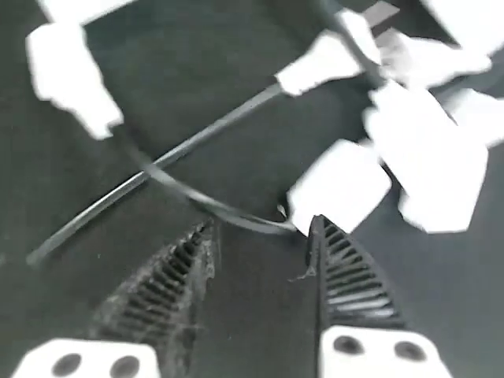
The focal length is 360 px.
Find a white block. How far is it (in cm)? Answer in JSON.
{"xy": [339, 185], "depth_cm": 17.7}
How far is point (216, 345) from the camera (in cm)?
20.6
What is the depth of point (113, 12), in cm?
13.7
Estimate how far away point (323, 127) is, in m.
0.180
